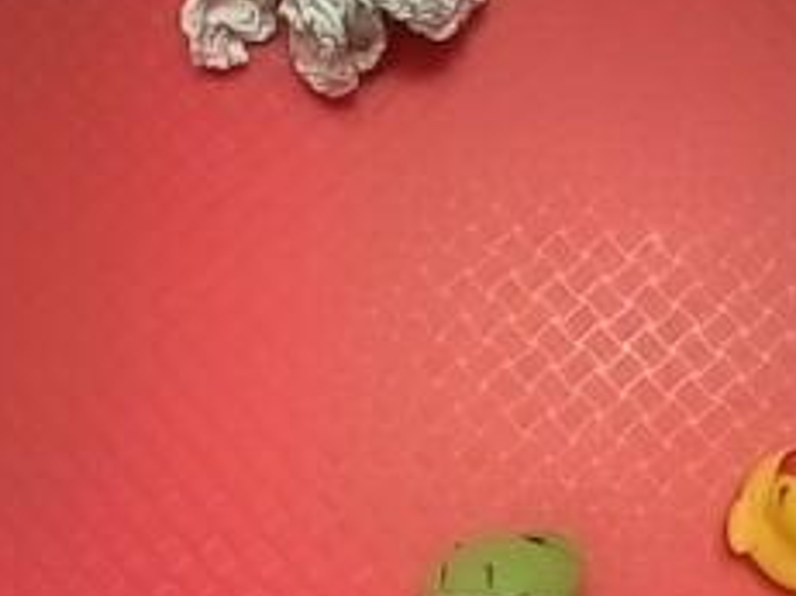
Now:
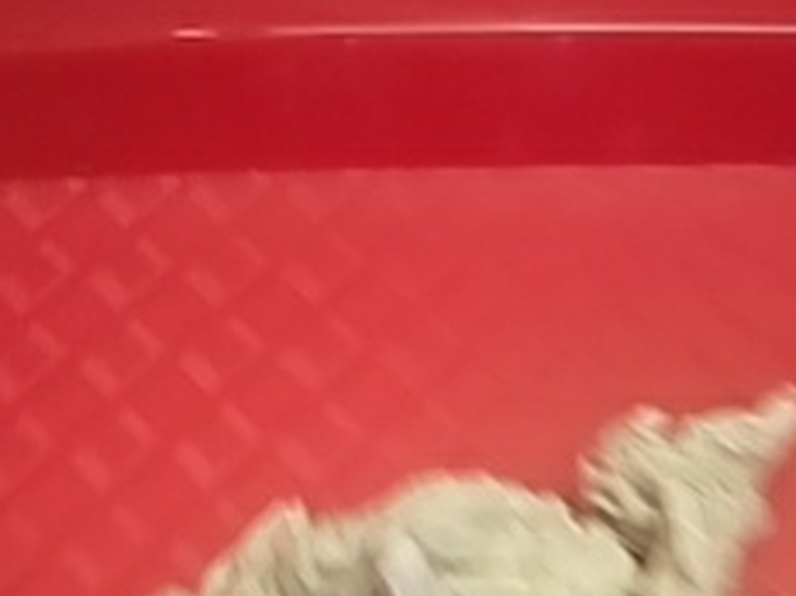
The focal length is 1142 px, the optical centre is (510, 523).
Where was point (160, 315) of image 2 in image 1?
out of view
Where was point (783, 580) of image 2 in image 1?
out of view
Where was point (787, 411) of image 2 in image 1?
out of view
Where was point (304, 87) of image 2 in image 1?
out of view
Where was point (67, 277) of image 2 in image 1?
out of view
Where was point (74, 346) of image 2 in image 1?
out of view
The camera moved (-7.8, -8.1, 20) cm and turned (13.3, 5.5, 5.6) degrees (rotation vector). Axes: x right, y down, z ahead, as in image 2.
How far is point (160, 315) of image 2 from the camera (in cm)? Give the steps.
Match in image 1: out of view, so can't triangulate
Estimated depth: about 13.5 cm
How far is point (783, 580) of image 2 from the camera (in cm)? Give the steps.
Match in image 1: out of view, so can't triangulate
Estimated depth: about 12.6 cm
